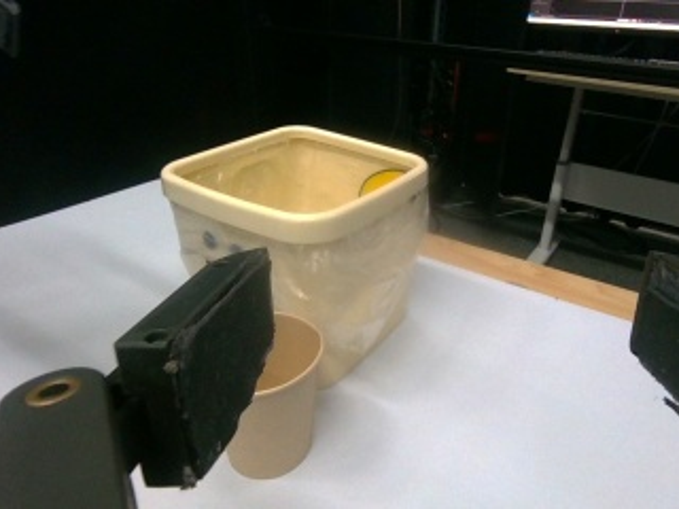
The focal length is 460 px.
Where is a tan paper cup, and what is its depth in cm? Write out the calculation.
Position in the image: (268, 448)
Edges: (257, 478), (312, 326)
Apparent span = sqrt((312 - 257)^2 + (478 - 326)^2) = 162 px
Physical span: about 9.7 cm
Depth = focal length * physical span / apparent span = 460 * 9.7 / 162 = 27.5 cm
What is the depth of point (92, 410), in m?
0.06
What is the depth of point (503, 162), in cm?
218.6
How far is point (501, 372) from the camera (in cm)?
38.1
